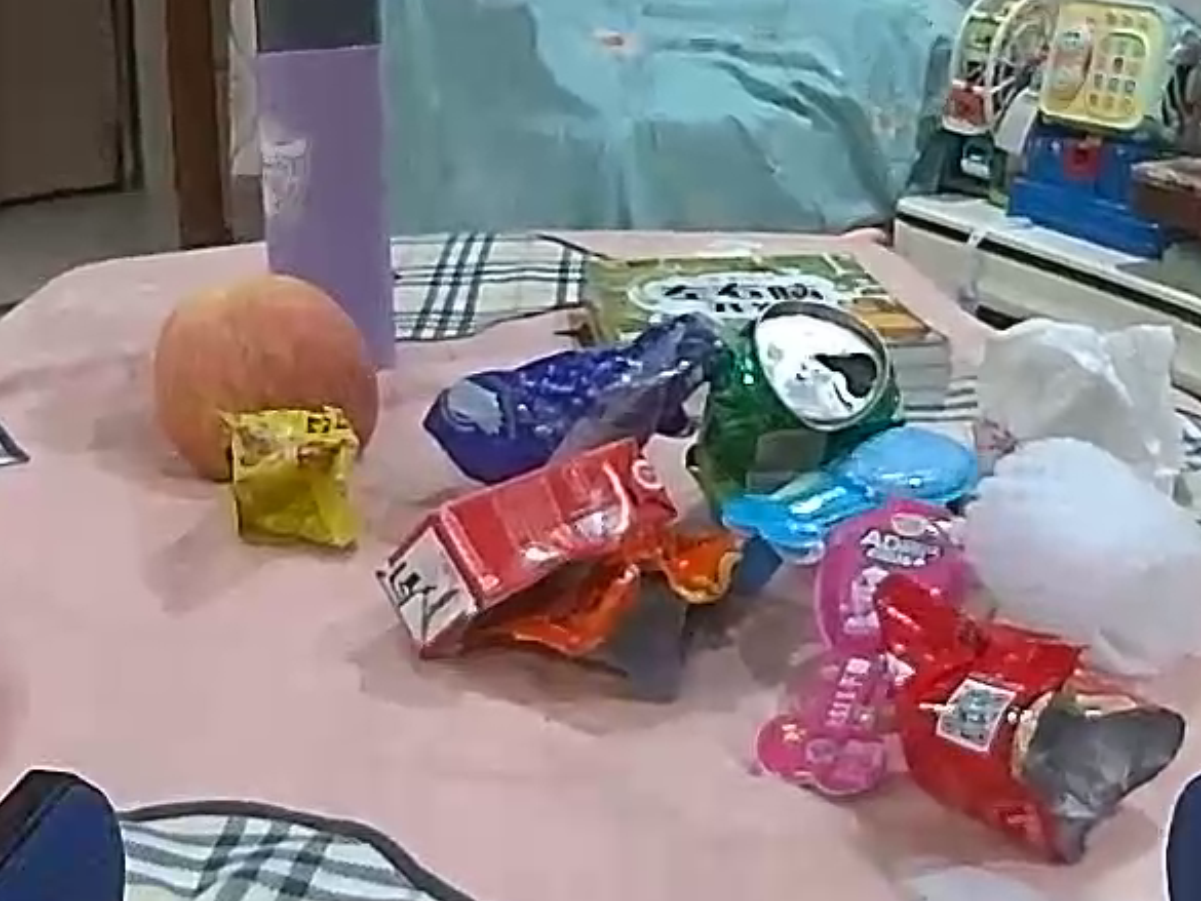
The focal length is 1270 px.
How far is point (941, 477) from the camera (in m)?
0.42
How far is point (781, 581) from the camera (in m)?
0.43
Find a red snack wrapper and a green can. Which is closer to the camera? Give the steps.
Red snack wrapper: at (1033, 746), depth: about 27.5 cm
Green can: at (805, 374), depth: about 43.3 cm
Depths: 27.5 < 43.3
Answer: red snack wrapper
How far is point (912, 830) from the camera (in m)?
0.30
